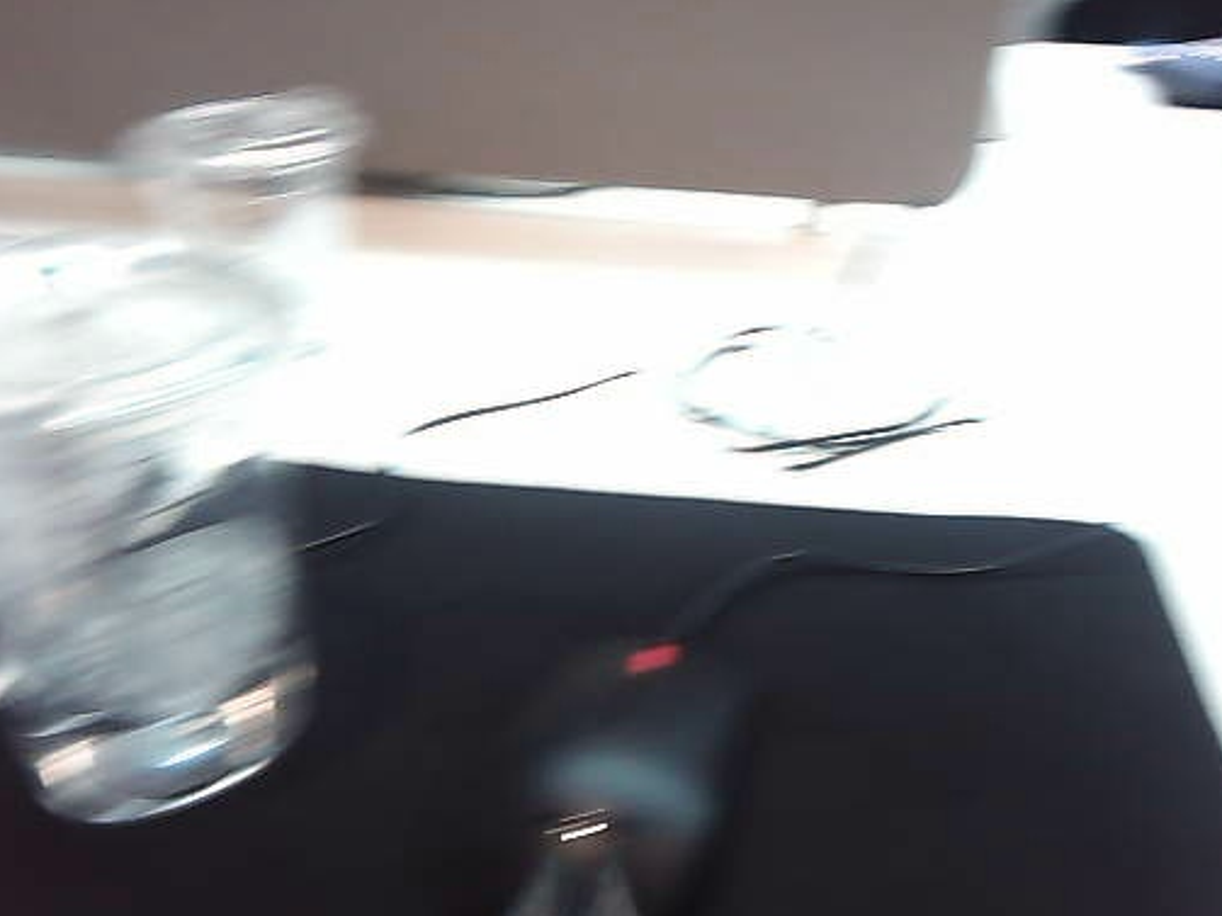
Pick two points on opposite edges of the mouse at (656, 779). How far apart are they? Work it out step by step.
Actual size ≈ 5.6 cm
Opposite edges: (528, 720), (726, 812)
Apparent size = √((726 - 528)² + (812 - 720)²) = 218 px
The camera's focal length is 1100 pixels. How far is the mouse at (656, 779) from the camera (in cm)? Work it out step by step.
Distance = focal length × actual size / apparent size = 1100 × 5.6 / 218 = 28.3 cm
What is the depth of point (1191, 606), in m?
0.379
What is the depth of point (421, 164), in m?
0.735
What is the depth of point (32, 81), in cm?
75.4
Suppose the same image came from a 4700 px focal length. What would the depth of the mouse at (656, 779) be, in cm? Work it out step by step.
Distance = focal length × actual size / apparent size = 4700 × 5.6 / 218 = 120.7 cm
